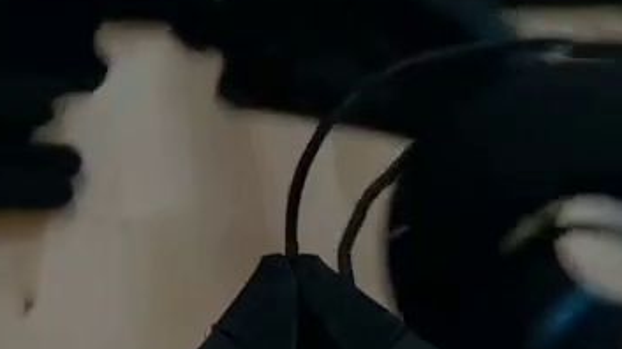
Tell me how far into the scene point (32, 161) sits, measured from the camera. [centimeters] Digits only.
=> 31.1
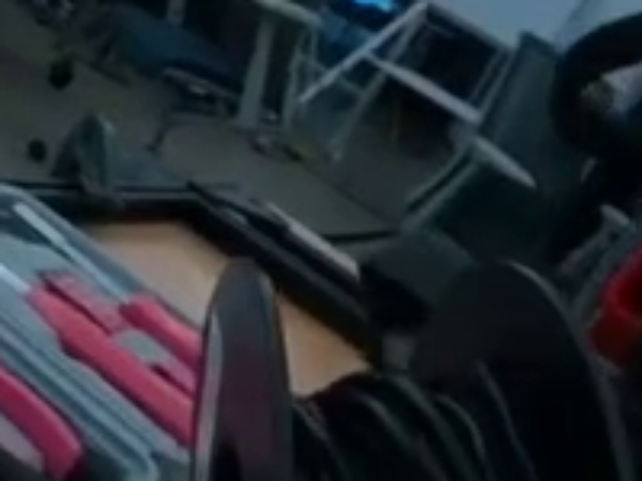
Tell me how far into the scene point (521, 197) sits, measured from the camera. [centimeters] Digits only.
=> 334.0
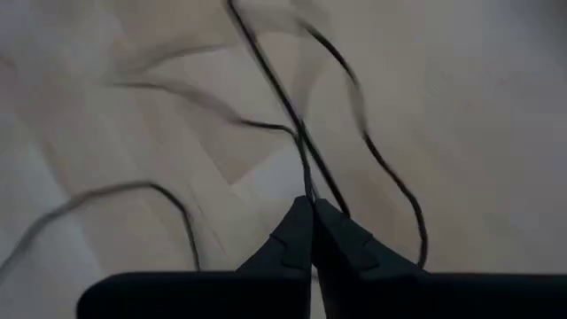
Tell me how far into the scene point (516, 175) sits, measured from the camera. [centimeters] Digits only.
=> 12.9
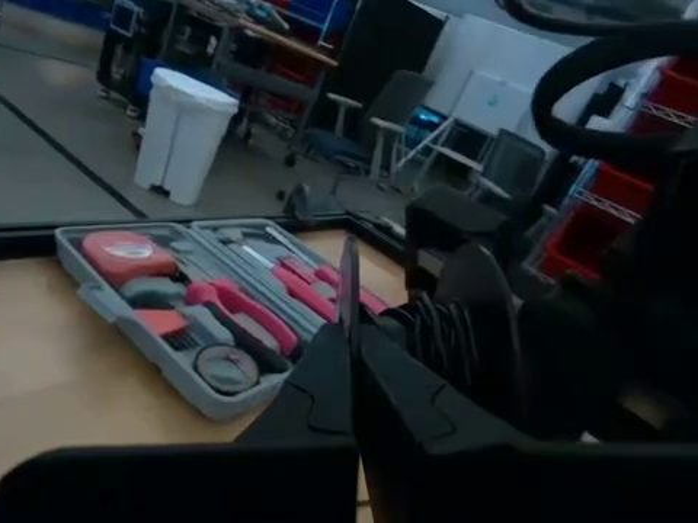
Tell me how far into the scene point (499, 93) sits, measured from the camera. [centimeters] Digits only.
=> 453.4
